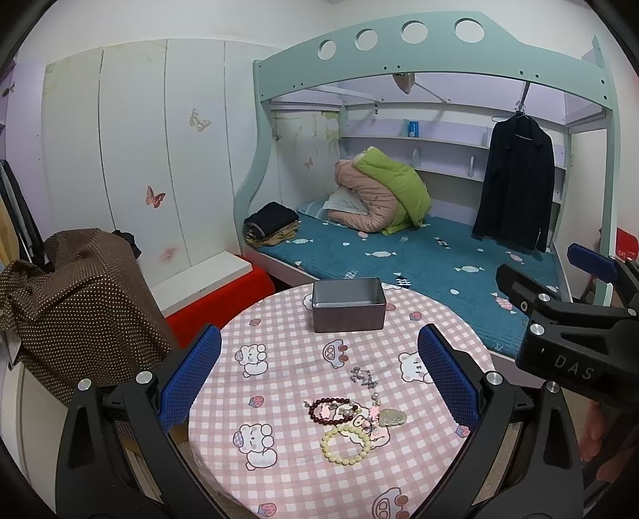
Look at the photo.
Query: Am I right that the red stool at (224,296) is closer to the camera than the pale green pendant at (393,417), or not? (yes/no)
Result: no
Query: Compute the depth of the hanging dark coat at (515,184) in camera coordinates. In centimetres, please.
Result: approx. 107.3 cm
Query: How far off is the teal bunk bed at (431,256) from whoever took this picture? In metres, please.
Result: approx. 1.268 m
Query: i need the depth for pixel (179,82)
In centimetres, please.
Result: approx. 95.1 cm
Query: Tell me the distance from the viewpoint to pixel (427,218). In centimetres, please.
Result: approx. 177.1 cm
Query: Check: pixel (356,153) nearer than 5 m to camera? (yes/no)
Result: yes
